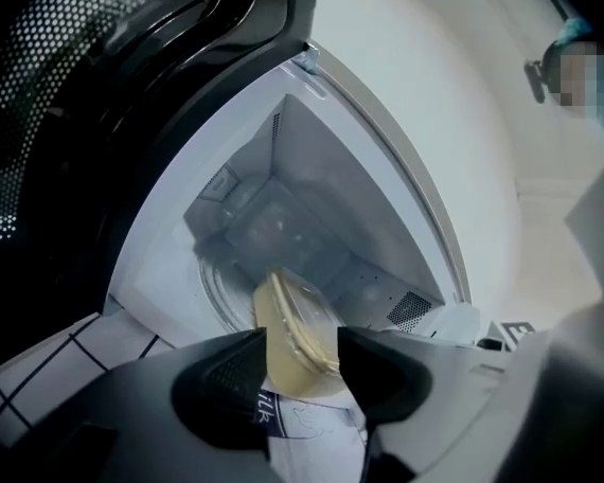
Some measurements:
Question: How far is the spot at pixel (x=352, y=322) from where the picture was taken?
A. 120mm B. 259mm
Answer: B

Question: Can you tell how much farther the camera is from the spot at pixel (x=410, y=121) than from the spot at pixel (x=201, y=207)?
A. 408mm B. 245mm
Answer: B

Question: What's the camera's distance to the spot at pixel (x=174, y=285)?
A. 30mm B. 111mm C. 58mm D. 214mm
Answer: B

Question: What's the z-distance of the spot at pixel (x=209, y=128) from the camera?
A. 72mm B. 696mm C. 154mm D. 327mm
Answer: A

Question: Please give distance of the spot at pixel (x=352, y=322) from the spot at pixel (x=174, y=285).
A. 271mm B. 139mm
Answer: A

Question: Distance of the spot at pixel (x=358, y=311) from the lens?
A. 187mm B. 541mm C. 266mm D. 379mm
Answer: C

Question: Camera-to-spot at pixel (x=360, y=237) range?
A. 30mm B. 266mm C. 128mm D. 62mm
Answer: B

